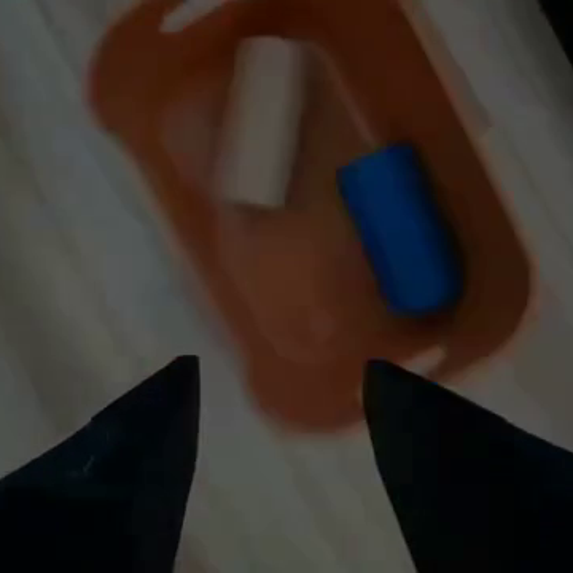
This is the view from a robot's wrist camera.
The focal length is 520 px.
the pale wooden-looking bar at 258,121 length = 6.1 cm
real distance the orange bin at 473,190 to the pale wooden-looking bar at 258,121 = 8.5 cm
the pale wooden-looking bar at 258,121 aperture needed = 2.8 cm
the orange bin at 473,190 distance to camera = 19.4 cm
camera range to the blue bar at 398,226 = 19.9 cm
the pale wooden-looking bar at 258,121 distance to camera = 19.7 cm
